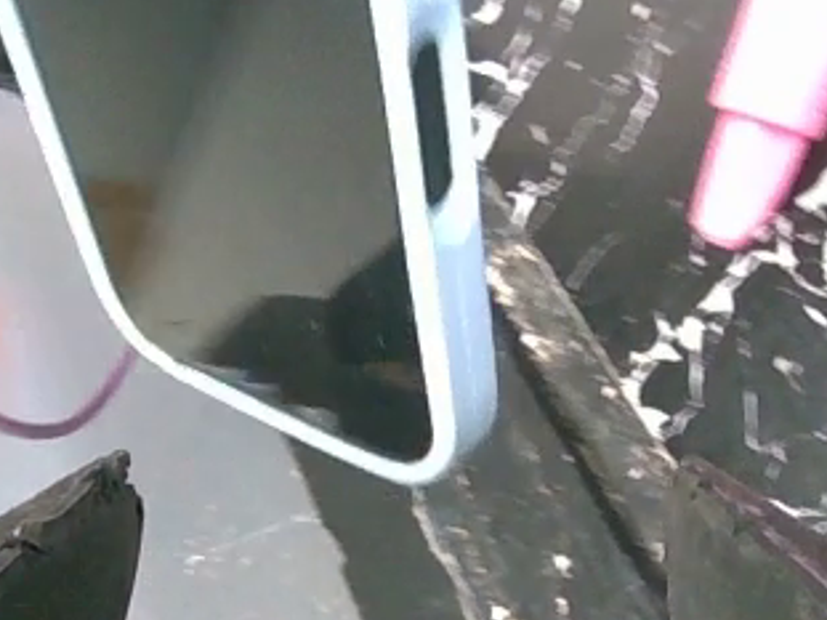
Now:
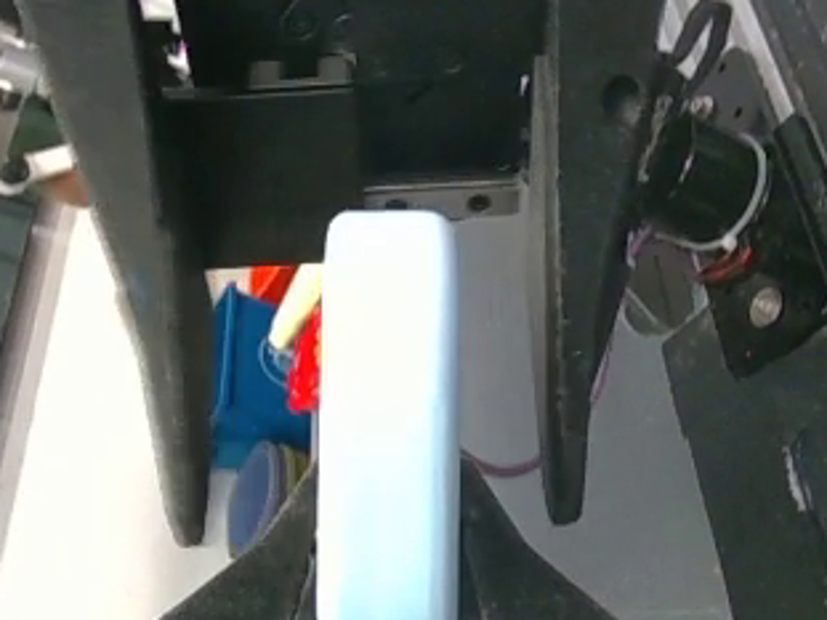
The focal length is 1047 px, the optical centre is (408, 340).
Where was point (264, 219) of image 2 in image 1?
moved
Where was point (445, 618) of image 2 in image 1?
moved
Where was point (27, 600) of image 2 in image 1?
out of view
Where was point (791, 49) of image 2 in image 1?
out of view
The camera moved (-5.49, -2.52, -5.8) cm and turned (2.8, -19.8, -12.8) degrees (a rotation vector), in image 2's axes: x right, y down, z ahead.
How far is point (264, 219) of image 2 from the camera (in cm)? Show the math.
Same point in image 1: it moved, so can't triangulate
Depth by eye ≈ 24.1 cm
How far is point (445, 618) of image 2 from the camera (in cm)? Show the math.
Same point in image 1: it moved, so can't triangulate
Depth by eye ≈ 8.8 cm
